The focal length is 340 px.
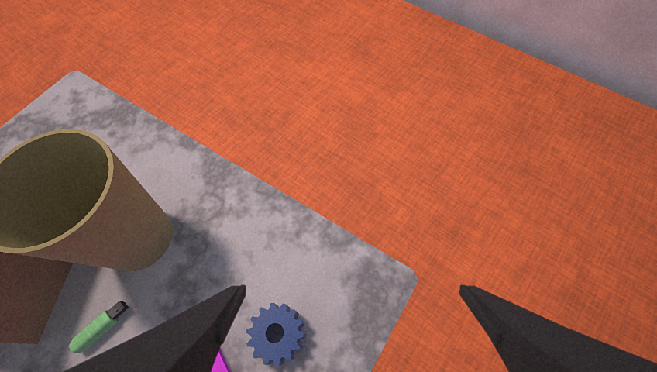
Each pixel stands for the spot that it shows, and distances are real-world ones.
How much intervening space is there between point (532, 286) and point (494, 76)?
0.756 feet

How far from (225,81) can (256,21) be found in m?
0.107

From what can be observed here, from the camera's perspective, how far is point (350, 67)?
39.6cm

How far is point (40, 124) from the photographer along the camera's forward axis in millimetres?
380

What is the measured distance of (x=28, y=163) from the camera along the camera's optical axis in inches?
9.34

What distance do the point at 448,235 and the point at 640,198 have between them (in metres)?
0.180

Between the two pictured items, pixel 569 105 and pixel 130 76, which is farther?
pixel 130 76

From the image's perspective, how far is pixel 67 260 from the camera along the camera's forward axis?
226mm

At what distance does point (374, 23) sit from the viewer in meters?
0.426

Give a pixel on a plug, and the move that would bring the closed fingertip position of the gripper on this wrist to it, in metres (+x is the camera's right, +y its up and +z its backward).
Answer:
[97, 328], offset (-0.195, -0.065, -0.111)

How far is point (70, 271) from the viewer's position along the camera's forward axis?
0.302 m

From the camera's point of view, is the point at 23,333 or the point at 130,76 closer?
the point at 23,333

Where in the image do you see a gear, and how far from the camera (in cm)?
(265, 332), 25.4 cm

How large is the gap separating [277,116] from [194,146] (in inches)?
3.71

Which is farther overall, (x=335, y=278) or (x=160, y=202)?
(x=160, y=202)

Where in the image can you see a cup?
(66, 193)

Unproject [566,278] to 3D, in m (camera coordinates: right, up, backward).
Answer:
(0.198, -0.077, -0.278)

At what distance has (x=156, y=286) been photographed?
29.2cm

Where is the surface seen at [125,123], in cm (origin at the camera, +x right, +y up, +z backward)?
(-22.7, 7.0, -37.5)

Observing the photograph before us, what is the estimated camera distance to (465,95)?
1.208 ft
